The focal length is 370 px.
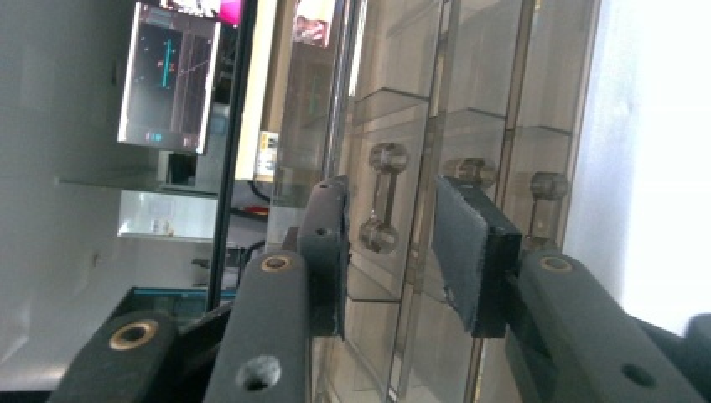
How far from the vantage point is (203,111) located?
1.543 metres

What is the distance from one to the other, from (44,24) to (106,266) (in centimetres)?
195.8

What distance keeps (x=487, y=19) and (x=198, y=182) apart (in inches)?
140.37

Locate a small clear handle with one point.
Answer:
(381, 195)

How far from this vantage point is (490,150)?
0.416 ft

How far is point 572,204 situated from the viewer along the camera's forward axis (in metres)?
0.148

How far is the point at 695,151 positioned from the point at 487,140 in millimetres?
61

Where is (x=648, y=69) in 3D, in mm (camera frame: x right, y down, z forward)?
(103, -46, 127)

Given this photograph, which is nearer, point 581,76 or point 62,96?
point 581,76

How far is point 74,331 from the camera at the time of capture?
295.0 cm

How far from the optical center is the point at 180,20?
4.781 feet

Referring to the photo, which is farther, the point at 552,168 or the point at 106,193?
the point at 106,193

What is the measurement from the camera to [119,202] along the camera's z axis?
10.683 feet

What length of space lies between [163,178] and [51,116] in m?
0.962

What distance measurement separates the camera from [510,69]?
0.441ft

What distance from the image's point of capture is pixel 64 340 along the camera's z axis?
288.7 centimetres

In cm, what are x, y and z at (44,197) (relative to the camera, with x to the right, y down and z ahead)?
(-228.7, -3.3, 265.4)

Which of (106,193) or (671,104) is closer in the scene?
(671,104)
